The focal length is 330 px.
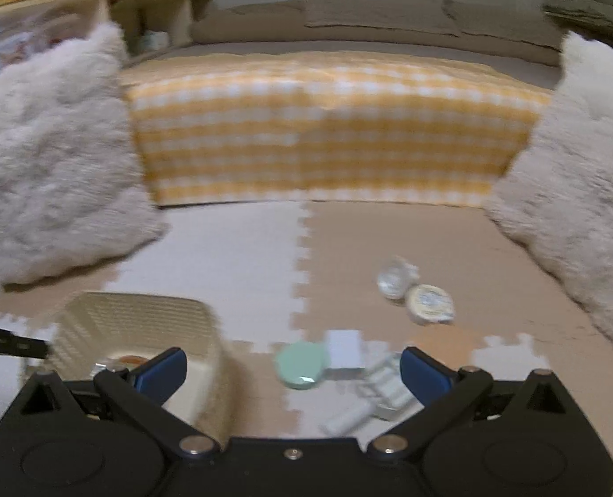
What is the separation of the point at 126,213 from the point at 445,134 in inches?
19.54

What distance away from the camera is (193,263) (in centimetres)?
45.6

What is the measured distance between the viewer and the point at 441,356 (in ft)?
0.98

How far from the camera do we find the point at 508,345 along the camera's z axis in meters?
0.32

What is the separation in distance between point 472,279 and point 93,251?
547mm

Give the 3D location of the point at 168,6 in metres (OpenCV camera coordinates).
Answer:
(-0.641, -1.170, 1.160)

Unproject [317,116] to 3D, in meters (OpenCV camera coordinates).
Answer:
(0.016, -0.187, 0.443)

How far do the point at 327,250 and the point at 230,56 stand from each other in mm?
621

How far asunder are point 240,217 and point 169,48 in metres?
1.15

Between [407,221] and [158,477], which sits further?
[407,221]

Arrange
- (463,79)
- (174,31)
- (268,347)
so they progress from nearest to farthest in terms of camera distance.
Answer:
(268,347)
(463,79)
(174,31)

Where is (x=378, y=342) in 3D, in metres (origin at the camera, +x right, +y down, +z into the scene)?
(0.078, 0.100, 0.340)

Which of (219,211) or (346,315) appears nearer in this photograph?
(346,315)

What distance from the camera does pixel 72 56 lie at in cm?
32.8

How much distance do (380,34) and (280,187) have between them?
1149mm

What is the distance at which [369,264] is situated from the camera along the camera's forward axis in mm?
435

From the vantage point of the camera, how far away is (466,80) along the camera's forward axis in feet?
1.35

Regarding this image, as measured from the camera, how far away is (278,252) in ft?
1.52

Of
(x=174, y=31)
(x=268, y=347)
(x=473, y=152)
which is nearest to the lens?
(x=268, y=347)

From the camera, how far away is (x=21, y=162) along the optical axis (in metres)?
0.33

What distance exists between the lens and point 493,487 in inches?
1.47

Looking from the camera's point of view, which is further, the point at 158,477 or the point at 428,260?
the point at 428,260

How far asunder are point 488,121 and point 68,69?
2.034 feet
